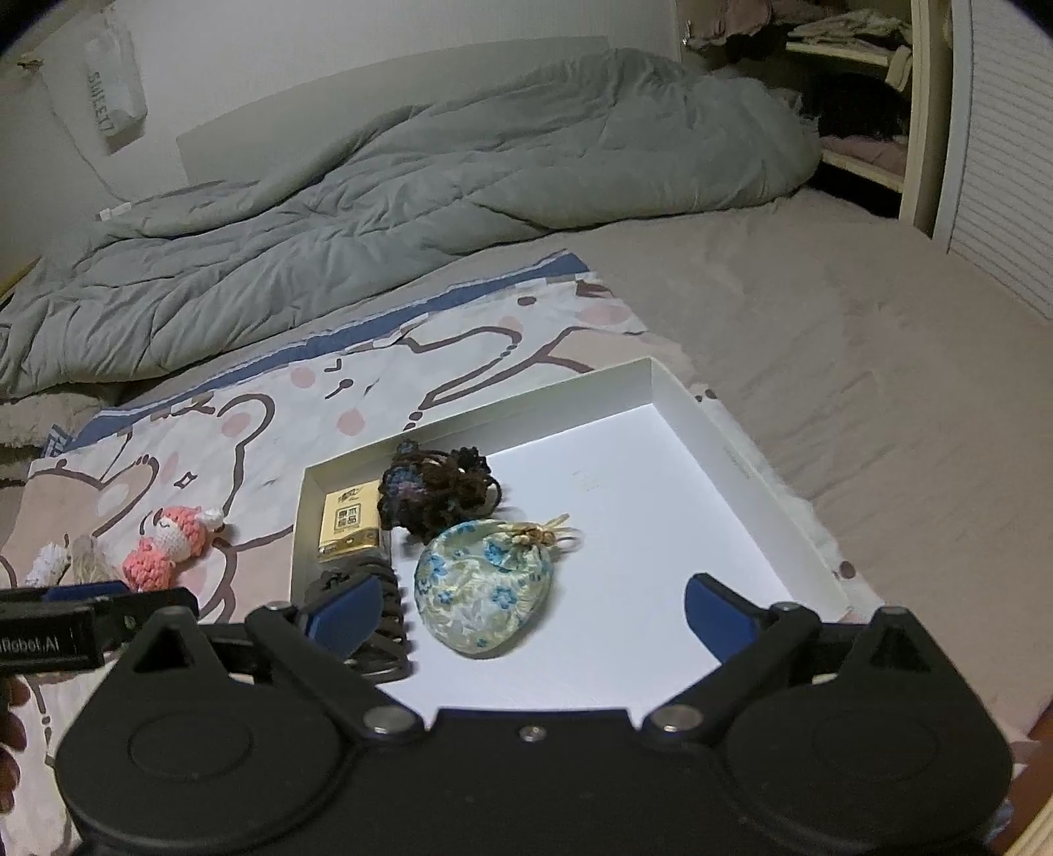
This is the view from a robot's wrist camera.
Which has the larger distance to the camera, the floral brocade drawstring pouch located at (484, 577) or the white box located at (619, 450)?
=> the white box
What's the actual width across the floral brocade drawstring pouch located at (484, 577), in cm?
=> approximately 8.9cm
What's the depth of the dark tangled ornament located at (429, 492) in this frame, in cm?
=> approximately 33.4cm
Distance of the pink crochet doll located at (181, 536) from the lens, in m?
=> approximately 0.358m
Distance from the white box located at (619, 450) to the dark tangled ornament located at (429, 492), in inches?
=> approximately 6.3in
